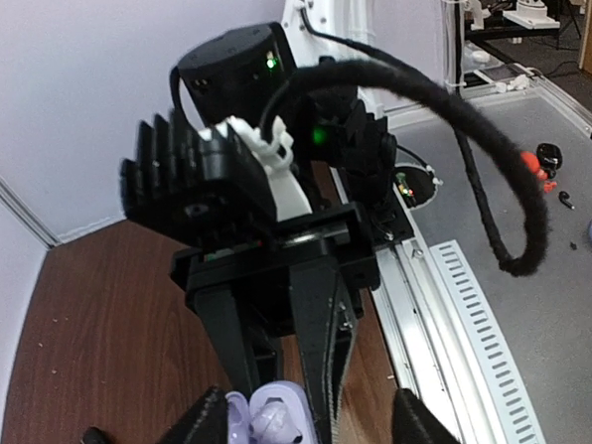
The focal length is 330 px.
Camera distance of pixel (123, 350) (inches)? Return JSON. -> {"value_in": 17.1}
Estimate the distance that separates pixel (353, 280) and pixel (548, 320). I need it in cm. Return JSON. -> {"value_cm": 30.7}
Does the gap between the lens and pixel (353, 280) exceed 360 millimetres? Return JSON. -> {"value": false}
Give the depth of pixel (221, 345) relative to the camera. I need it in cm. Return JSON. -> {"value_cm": 12.7}
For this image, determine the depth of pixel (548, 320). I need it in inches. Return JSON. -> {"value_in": 11.7}
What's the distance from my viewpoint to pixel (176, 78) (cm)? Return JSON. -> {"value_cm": 17.4}
